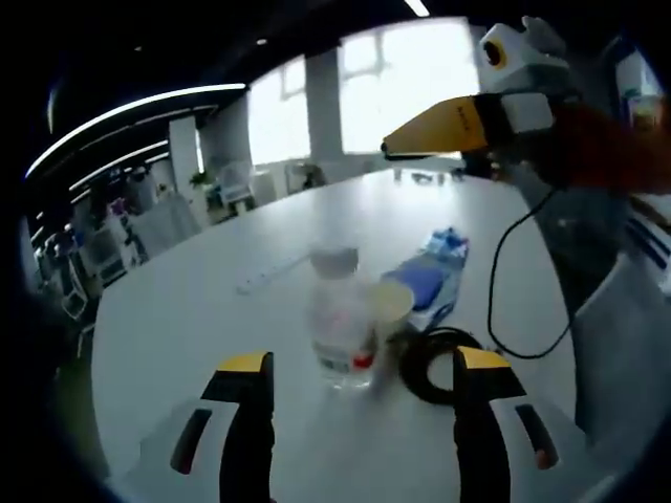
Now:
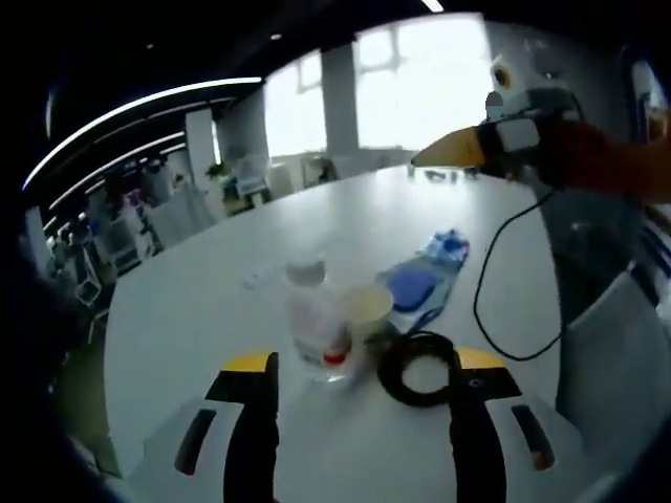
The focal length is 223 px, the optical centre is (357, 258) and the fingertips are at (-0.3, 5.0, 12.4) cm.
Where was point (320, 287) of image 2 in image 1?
[351, 279]
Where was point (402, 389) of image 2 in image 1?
[429, 387]
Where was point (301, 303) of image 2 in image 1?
[325, 299]
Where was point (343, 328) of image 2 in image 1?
[371, 327]
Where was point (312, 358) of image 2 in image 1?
[336, 363]
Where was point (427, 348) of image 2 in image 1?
[446, 345]
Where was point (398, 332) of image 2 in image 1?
[416, 330]
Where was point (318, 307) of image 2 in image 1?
[340, 305]
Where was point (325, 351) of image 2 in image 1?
[355, 353]
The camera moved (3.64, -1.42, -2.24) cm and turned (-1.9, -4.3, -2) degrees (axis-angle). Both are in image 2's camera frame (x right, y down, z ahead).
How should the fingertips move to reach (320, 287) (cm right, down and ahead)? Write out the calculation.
In image 1: (351, 279)
Lens distortion: small
Without the rotation = (351, 279) rotated by (1.9, 4.3, 2) degrees = (367, 272)
Shift in x = 367 - 320 = 47 px
Pixels from centre = 367 - 357 = 10 px
Depth = (focal length × move right - pixels from centre × move ahead) / shift = (223 × 3.64 - 10 × (-2.24)) / 47 = (811.72 - (-22.4)) / 47 = 834.12 / 47 = 17.7 cm
Right of the camera = (x - centre x) × depth / focal length = (320 - 357) × 17.7 / 223 = -2.9 cm
Down from the camera = (y - centre y) × depth / focal length = (287 - 258) × 17.7 / 223 = 2.3 cm
Offset = (right, down, depth) - fingertips = (-2.9, 2.3, 17.7) - (-0.3, 5.0, 12.4) = (-2.6, -2.7, 5.3) cm
If I closed now, would that point be between the fingertips? no
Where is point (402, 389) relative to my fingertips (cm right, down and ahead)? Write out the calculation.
In image 1: (429, 387)
Lens distortion: too large to triangulate
Depth ≈ 23.1 cm
Right of the camera ≈ 5.4 cm
Down from the camera ≈ 15.7 cm
Offset = (right, down, depth) - fingertips = (5.4, 15.7, 23.1) - (-0.3, 5.0, 12.4) = (5.7, 10.7, 10.7) cm
If I closed now, would that point be between the fingertips? no
